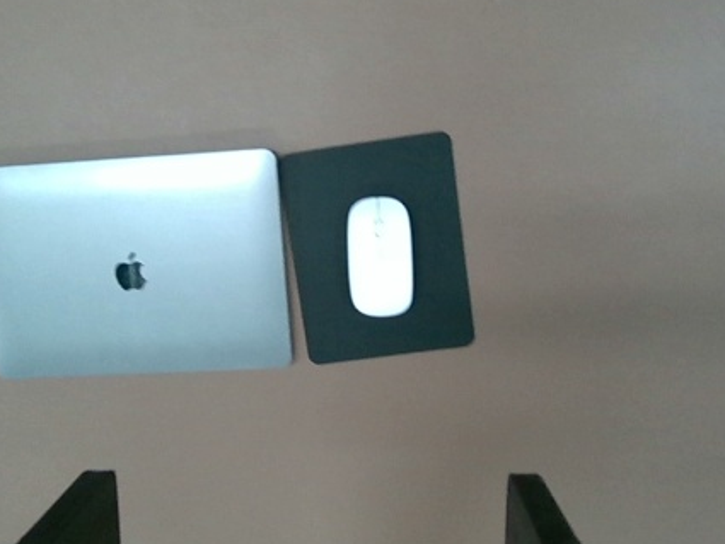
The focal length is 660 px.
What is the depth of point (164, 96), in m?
0.622
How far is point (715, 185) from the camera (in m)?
0.613
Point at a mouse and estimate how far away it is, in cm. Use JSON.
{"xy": [381, 256], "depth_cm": 61.7}
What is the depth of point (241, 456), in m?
0.677
